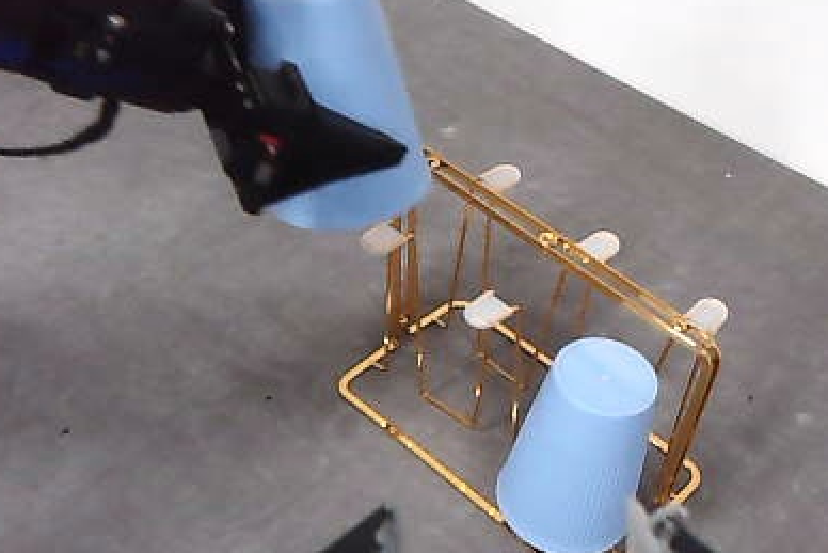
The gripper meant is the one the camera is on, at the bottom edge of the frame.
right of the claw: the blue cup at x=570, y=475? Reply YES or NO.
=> YES
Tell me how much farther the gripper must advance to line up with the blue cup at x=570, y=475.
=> It's 32.5 centimeters.
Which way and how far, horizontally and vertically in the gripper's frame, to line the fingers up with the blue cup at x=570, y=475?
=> Move 2.0 centimeters right and 17.1 centimeters down.
